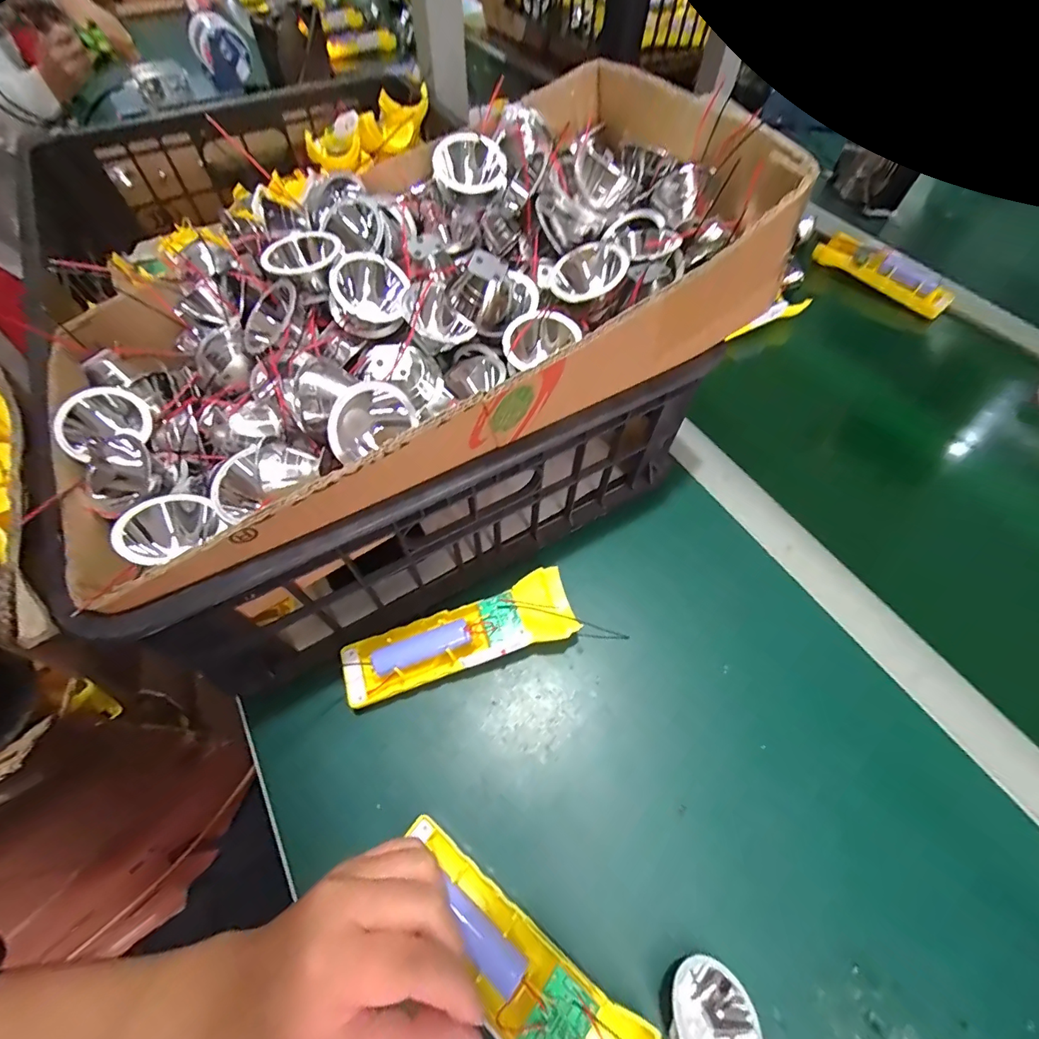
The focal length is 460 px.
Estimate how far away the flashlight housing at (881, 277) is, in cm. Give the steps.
Edges: (820, 241), (949, 307)
Real span ~ 17.8 cm
Span in the image = sqrt((949 - 820)**2 + (307 - 241)**2) = 145 px
Distance from the camera = focal length * real span / span in the image = 460 * 17.8 / 145 = 56.5 cm
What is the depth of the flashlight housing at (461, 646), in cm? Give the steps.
Edges: (345, 689), (568, 599)
Real span ~ 17.0 cm
Span in the image = sqrt((568 - 345)**2 + (689 - 599)**2) = 240 px
Distance from the camera = focal length * real span / span in the image = 460 * 17.0 / 240 = 32.6 cm
